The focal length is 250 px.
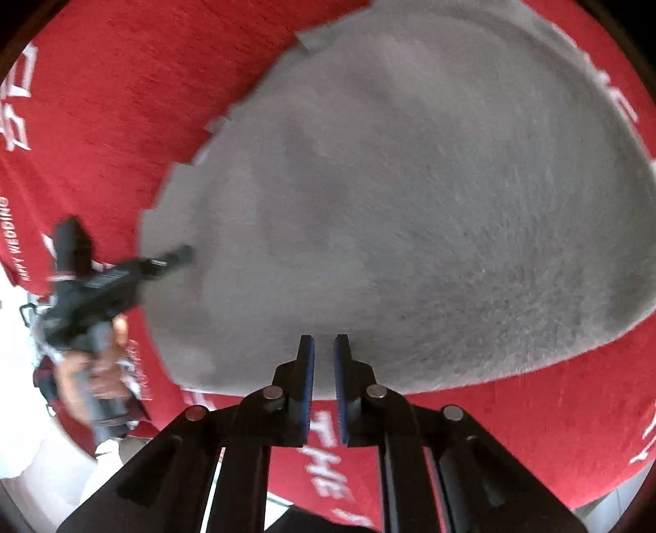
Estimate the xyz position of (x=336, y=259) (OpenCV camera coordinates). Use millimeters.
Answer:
(8, -12, 148)

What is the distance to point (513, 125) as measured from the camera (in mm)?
84

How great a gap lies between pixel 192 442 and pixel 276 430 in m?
0.03

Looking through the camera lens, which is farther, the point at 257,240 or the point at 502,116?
the point at 257,240

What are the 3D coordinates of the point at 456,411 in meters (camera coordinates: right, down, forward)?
(0.042, 0.041, 0.065)

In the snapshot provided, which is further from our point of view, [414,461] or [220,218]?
[220,218]

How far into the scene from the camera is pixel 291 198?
0.17 m

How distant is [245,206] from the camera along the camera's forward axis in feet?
0.65

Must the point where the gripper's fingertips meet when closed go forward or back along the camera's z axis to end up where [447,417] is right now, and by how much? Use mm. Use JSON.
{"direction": "back", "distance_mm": 66}

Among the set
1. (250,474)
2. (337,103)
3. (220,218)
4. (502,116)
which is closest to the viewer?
(250,474)

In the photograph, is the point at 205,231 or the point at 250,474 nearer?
the point at 250,474

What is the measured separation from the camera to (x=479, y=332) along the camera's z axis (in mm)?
102

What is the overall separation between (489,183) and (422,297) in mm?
67

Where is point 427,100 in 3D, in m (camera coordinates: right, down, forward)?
(0.061, -0.107, 0.113)

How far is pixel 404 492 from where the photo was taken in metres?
0.04

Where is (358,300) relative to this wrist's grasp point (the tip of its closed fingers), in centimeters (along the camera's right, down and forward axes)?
(1.8, -2.6, 0.9)

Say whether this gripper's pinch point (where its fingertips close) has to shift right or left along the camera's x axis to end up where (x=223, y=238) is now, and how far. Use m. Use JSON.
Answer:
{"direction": "left", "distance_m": 0.089}

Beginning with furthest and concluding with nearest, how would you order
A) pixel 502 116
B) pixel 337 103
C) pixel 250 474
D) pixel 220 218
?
pixel 220 218 → pixel 337 103 → pixel 502 116 → pixel 250 474

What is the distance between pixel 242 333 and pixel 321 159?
0.14 m

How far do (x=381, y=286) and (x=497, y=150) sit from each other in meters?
0.10

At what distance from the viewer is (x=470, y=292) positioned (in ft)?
0.34

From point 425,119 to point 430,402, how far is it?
16.0 centimetres

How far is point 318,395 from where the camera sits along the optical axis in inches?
5.99

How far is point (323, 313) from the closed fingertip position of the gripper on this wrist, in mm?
28

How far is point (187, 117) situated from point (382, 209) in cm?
23.6

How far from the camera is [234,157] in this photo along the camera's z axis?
212 millimetres

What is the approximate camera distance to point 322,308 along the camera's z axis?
15.1 cm
